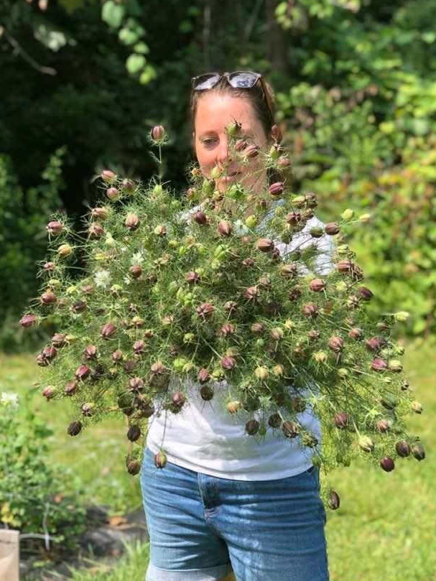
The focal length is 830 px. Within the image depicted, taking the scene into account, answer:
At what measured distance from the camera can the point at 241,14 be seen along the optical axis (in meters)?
7.10

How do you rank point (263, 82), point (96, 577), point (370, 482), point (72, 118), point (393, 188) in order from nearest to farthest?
point (263, 82) → point (96, 577) → point (370, 482) → point (393, 188) → point (72, 118)

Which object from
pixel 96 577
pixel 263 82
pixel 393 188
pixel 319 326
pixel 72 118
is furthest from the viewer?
pixel 72 118

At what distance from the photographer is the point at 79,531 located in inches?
120

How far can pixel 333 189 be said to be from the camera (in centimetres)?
616

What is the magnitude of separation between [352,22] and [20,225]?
11.2ft

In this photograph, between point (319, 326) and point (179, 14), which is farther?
point (179, 14)

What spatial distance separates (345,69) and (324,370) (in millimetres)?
6018

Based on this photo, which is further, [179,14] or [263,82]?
[179,14]

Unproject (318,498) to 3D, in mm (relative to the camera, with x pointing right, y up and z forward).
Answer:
(203, -420, 1690)

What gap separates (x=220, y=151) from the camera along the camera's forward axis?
1.67 meters

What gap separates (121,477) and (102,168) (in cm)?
372

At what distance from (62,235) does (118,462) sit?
253cm

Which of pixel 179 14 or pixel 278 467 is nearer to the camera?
pixel 278 467

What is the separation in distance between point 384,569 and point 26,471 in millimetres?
1357

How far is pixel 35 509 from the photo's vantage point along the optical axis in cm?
303

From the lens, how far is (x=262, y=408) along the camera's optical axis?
1430 mm

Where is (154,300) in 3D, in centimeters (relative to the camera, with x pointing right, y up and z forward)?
(-11, -2, 147)

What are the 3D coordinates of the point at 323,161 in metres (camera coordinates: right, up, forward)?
(0.82, 0.99, 6.42)

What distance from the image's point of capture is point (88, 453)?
4124mm

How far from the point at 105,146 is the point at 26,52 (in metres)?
1.05

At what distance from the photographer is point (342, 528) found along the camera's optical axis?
134 inches

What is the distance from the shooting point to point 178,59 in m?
7.63
